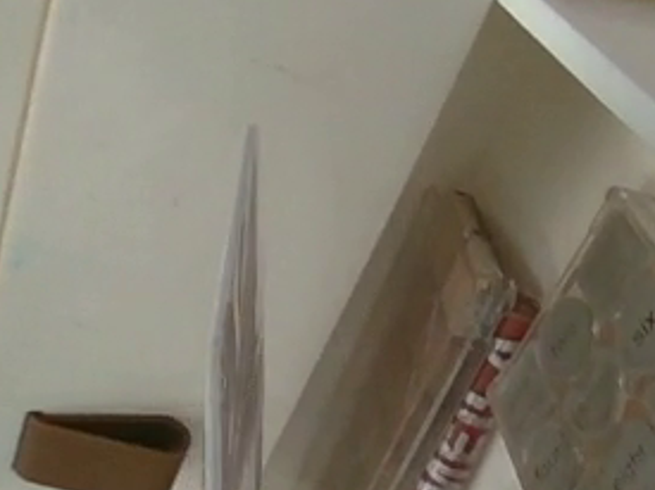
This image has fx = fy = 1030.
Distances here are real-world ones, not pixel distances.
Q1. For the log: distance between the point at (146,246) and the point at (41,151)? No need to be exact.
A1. 3 centimetres

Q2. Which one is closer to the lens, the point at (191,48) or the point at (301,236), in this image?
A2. The point at (191,48)

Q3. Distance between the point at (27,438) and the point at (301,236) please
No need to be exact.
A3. 7 centimetres

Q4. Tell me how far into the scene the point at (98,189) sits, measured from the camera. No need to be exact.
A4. 18 centimetres

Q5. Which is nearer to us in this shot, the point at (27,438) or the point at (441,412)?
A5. The point at (27,438)

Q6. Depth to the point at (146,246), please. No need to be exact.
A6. 20 centimetres

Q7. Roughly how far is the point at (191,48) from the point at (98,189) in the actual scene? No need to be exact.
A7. 3 centimetres

